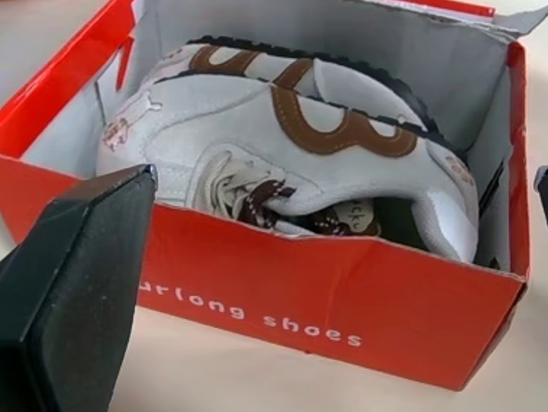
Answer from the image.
which nearer the open red-orange cardboard shoebox at column 271, row 295 vs the point at column 332, row 28 ... open red-orange cardboard shoebox at column 271, row 295
point-to-point distance the point at column 450, row 158–the open red-orange cardboard shoebox at column 271, row 295 (mm) ... 86
lens-to-point at column 484, row 189 distance (mm) ... 252
the point at column 329, row 76 depth value (mm) ... 259
straight-line distance the point at column 329, row 76 to the point at column 102, row 242 (mm) ... 197
further back: the point at column 102, row 242 or the point at column 450, row 158 ... point at column 450, row 158
